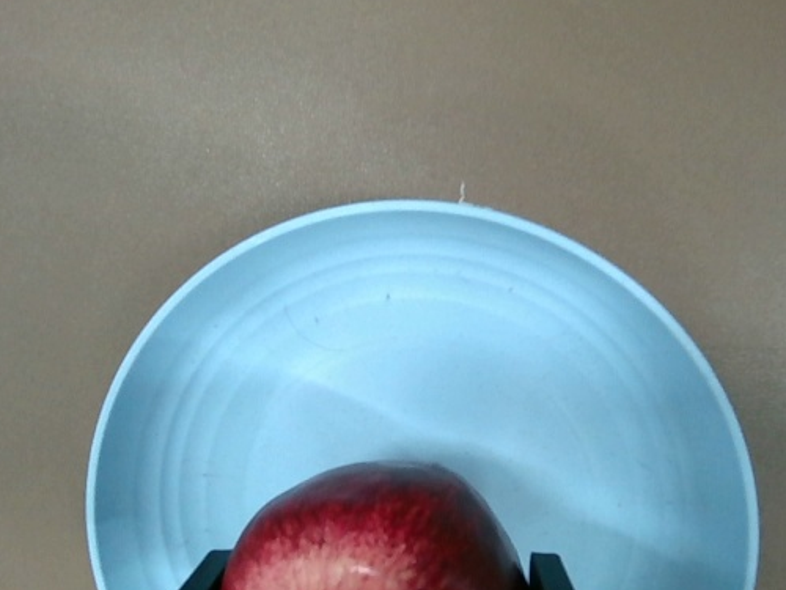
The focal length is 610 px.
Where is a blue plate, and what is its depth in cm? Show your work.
Pixel: (453, 335)
Endpoints: (107, 396), (745, 449)
Size in the image = √((745 − 107)² + (449 − 396)²) = 640 px
True size ≈ 18.2 cm
Distance = focal length × true size / size in the image = 610 × 18.2 / 640 = 17.3 cm
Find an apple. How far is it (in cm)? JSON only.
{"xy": [376, 589], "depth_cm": 11.4}
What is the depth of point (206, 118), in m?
0.19
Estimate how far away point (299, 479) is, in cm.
20.3
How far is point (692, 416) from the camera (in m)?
0.17
